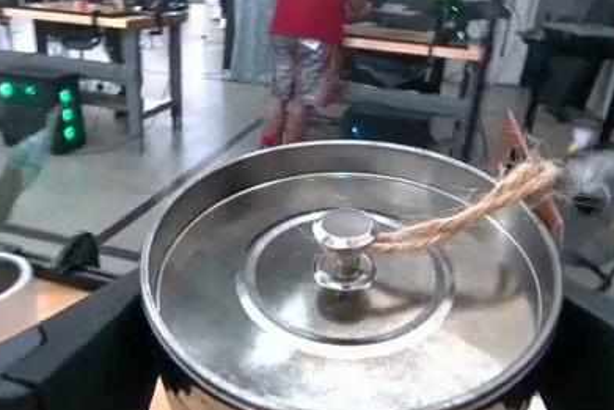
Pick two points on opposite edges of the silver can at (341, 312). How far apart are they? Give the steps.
Physical size ~ 6.7 cm
Endpoints: (146, 312), (558, 312)
Size in pixels = 558 - 146 = 412 px
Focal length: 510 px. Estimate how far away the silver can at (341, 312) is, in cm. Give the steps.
Depth = focal length * physical size / size in pixels = 510 * 6.7 / 412 = 8.3 cm
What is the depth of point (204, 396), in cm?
7.5
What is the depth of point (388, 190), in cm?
12.1
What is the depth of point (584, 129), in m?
3.314
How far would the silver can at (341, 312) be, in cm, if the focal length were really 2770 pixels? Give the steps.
Depth = focal length * physical size / size in pixels = 2770 * 6.7 / 412 = 45.0 cm
